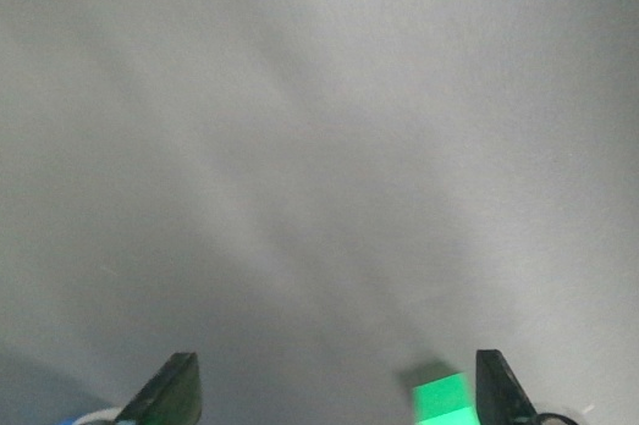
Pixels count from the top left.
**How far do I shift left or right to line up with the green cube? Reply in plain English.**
Lining my fingers up with the green cube takes a sideways move of 2.5 inches to the right.

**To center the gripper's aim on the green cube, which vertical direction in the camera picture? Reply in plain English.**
From the wrist cam's viewpoint, getting the tool on the green cube means going down.

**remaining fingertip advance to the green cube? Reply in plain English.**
The axial distance from the jaws to the green cube is 5.4 inches.

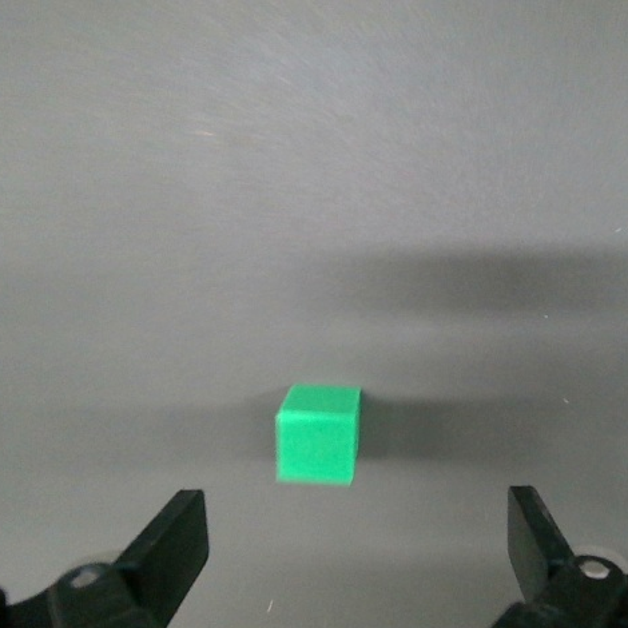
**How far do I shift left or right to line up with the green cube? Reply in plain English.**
Lining my fingers up with the green cube takes a sideways move of 0.9 inches to the left.

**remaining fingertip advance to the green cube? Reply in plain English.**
The axial distance from the jaws to the green cube is 2.7 inches.

